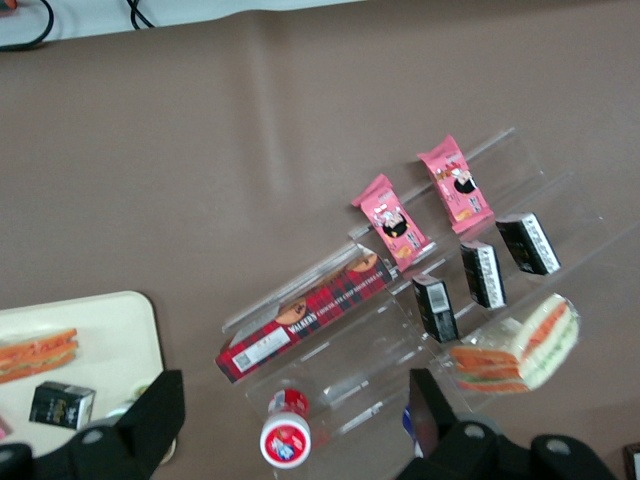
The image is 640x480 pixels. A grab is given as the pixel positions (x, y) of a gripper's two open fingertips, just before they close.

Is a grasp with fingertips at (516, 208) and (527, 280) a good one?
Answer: No

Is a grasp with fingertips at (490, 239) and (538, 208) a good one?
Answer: Yes

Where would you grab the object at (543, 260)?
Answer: [[496, 248], [544, 222]]

